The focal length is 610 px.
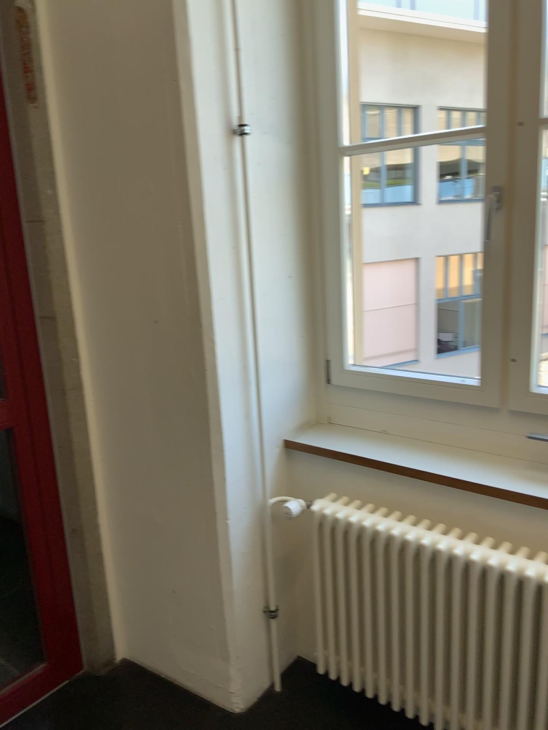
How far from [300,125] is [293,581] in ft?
5.16

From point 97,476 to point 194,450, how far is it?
48cm

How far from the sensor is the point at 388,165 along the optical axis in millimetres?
2369

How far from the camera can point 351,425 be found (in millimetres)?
2156

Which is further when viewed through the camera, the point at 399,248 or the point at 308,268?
the point at 399,248

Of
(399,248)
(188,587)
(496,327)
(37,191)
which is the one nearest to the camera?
(496,327)

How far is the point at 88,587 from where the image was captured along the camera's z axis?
87.4 inches

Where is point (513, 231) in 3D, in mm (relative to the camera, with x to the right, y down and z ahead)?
(658, -344, 1658)

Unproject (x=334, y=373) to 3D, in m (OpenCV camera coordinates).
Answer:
(0.22, 0.06, 2.17)

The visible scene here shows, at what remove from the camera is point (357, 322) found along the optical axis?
2.26m

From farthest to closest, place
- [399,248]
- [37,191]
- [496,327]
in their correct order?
[399,248], [37,191], [496,327]

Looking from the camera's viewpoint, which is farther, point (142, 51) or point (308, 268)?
point (308, 268)

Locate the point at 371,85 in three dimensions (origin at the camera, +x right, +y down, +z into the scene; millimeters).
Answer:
(369, -1019, 2277)

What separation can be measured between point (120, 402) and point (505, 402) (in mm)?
1239

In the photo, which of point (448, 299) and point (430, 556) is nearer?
point (430, 556)

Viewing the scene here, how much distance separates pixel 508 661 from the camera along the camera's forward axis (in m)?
1.58

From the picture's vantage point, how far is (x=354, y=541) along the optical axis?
182cm

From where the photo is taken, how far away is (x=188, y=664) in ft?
7.02

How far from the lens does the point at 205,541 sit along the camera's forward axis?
195cm

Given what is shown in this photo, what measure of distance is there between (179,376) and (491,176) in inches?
41.6

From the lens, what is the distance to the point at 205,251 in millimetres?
1697

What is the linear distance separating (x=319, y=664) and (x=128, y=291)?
1399 mm

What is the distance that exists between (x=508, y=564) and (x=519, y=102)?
1189mm
